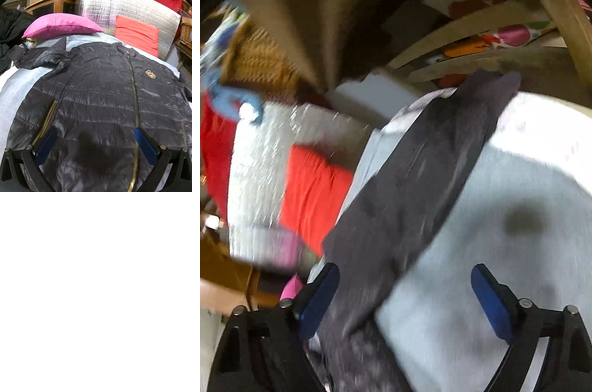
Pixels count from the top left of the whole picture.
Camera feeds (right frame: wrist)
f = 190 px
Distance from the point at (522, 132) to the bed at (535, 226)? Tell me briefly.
Close to 6.9 cm.
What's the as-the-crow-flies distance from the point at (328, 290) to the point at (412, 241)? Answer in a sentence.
I get 10.4 cm.
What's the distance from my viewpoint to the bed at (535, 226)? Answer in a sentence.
It's about 8.8 cm away.
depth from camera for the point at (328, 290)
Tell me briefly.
Somewhere near 8.4 cm.
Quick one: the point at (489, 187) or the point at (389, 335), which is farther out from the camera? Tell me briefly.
the point at (389, 335)
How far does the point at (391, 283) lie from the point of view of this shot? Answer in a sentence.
That's 18.7 cm.
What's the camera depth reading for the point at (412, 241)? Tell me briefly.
Estimated at 17.3 cm.
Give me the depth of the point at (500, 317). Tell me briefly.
Roughly 5.8 cm from the viewpoint.
